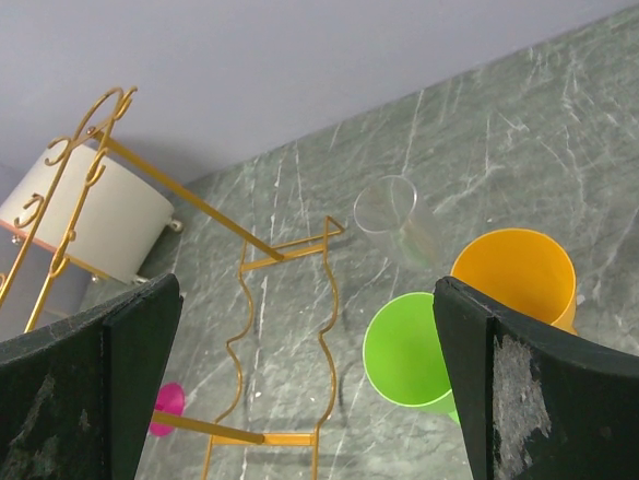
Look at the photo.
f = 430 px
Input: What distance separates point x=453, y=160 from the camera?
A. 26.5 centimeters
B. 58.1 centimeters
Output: B
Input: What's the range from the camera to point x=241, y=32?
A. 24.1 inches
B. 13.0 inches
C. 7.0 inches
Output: A
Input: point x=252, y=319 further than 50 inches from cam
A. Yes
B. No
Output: B
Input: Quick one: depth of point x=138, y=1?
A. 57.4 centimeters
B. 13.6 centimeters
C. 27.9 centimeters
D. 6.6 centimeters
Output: A
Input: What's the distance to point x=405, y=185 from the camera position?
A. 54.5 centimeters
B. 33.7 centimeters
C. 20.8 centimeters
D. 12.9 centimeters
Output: B
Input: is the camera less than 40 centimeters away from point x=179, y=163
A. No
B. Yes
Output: A
